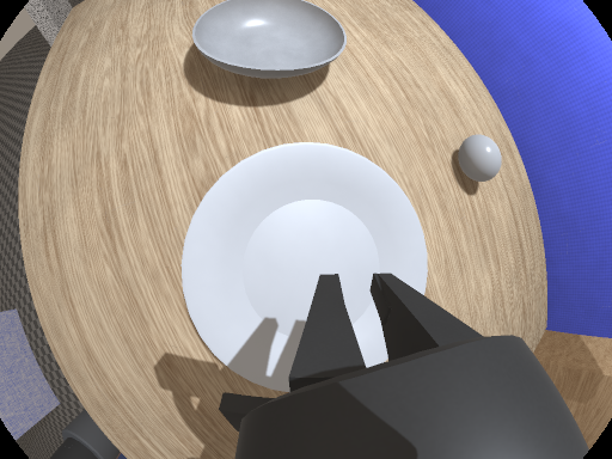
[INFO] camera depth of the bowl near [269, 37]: 21 cm
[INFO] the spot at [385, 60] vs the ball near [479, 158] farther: The spot at [385, 60]
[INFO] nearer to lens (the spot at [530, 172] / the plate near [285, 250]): The plate near [285, 250]
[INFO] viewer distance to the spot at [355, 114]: 23 cm
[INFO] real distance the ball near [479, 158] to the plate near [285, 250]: 26 cm
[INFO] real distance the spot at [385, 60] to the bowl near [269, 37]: 17 cm
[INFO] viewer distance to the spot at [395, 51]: 27 cm
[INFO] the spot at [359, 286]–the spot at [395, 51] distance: 37 cm
